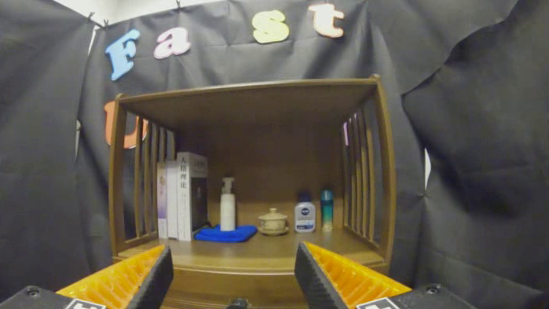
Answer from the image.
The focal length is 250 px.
What is the distance between the camera and the spot at pixel (34, 87), in cm? 75.9 cm.
the depth at the spot at pixel (177, 35), in cm? 130.7 cm.
i need the depth for the spot at pixel (122, 229)
Measure in cm. 44.5 cm.
From the camera, how far is the spot at pixel (267, 238), in cm? 64.9 cm.
From this vantage point, how far off is the spot at pixel (267, 47), in cm? 125.2 cm.
Depth check: which is nearer the camera, the spot at pixel (308, 209) or the spot at pixel (404, 193)? The spot at pixel (308, 209).
